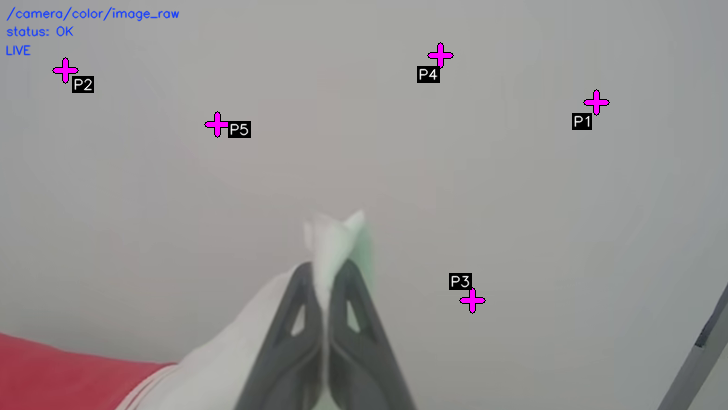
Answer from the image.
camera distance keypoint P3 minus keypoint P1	12.2 centimeters
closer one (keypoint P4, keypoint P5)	Keypoint P4
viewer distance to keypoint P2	47.9 centimeters
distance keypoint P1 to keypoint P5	35.9 centimeters
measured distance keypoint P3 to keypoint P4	27.0 centimeters
